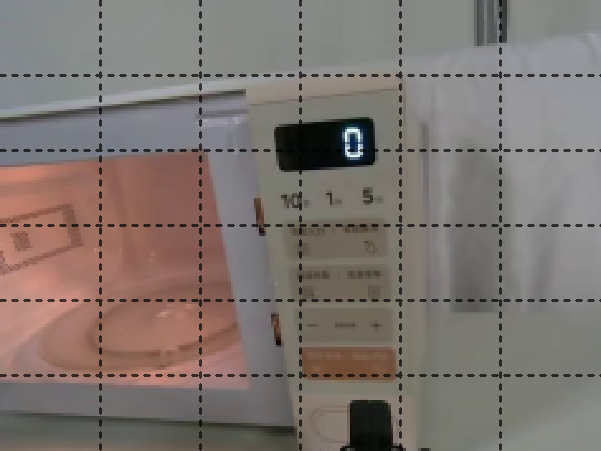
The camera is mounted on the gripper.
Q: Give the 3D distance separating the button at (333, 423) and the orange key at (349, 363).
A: 4.7 centimetres
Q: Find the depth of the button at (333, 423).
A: 27.7 centimetres
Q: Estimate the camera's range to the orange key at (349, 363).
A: 26.0 centimetres
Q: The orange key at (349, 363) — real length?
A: 5.8 centimetres
